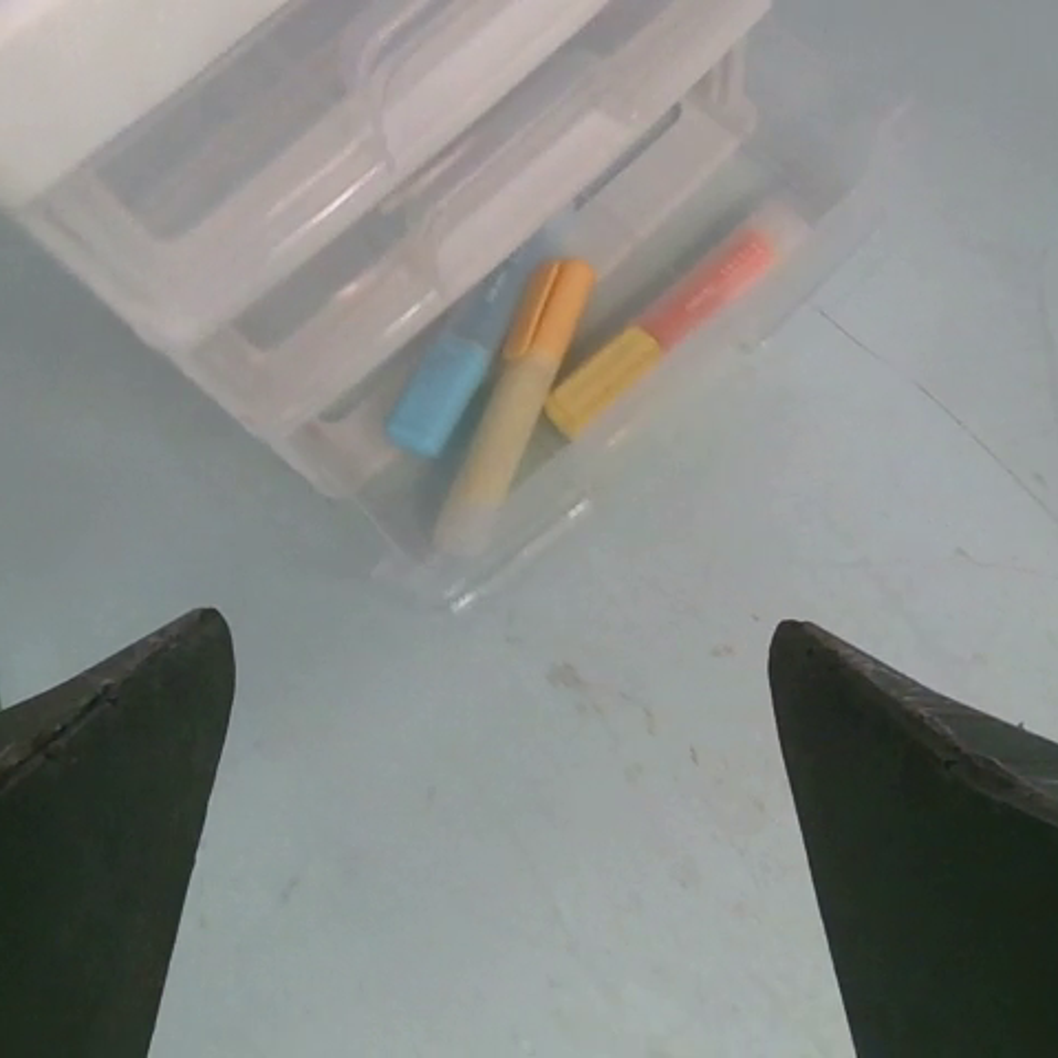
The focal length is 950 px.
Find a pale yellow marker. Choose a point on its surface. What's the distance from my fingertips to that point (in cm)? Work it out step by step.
Where the fingertips would meet: pixel (495, 646), depth ≈ 14.9 cm
Pale yellow marker: pixel (560, 285), depth ≈ 35.1 cm
Ahead = object depth − fingertip depth = 35.1 − 14.9 = 20.2 cm
Right of the fingertips ≈ 2.2 cm
Down from the fingertips ≈ -10.9 cm
Total distance = √(ahead² + right² + down²) = √(20.2² + 2.2² + (-10.9)²) = 23.1 cm
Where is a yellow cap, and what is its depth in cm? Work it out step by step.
Pixel: (627, 358)
Edge pixels: (553, 423), (650, 336)
Apparent span = √((650 − 553)² + (423 − 336)²) = 130 px
True span ≈ 4.7 cm
Depth = focal length × true span / apparent span = 950 × 4.7 / 130 = 34.3 cm
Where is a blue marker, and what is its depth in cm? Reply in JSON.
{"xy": [450, 373], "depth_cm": 34.8}
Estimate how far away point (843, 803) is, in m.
0.118
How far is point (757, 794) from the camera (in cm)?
32.0
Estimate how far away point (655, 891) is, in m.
0.317
